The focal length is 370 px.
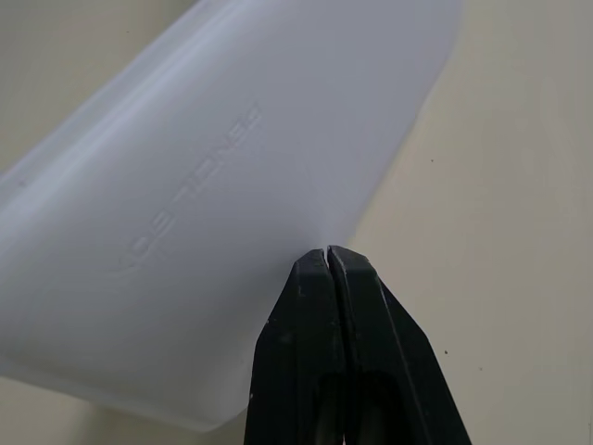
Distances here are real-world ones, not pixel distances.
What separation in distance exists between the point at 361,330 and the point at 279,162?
0.039m

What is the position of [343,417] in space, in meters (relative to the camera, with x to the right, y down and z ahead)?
(0.009, 0.034, 0.062)

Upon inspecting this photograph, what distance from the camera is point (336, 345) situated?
0.206 feet

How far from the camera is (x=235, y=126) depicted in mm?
75

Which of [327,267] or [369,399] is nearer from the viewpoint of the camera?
[369,399]

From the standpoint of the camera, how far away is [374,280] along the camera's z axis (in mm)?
75

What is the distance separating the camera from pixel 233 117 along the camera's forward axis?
7.4cm

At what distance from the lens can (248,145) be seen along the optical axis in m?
0.076

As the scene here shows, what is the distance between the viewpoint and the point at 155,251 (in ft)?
0.225

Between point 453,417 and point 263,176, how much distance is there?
0.181 feet

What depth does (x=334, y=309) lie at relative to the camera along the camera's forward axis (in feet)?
0.228

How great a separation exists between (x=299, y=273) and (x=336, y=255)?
0.011 m

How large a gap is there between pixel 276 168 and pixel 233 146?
0.011 meters

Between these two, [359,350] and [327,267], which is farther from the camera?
[327,267]

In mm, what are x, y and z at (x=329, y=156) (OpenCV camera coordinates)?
(9, -17, 92)

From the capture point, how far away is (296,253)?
0.088 m

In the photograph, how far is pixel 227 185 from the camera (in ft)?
0.245

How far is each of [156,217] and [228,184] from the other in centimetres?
1.6

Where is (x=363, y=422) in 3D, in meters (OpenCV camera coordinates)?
(0.012, 0.033, 0.061)

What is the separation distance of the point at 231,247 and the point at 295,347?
0.025m
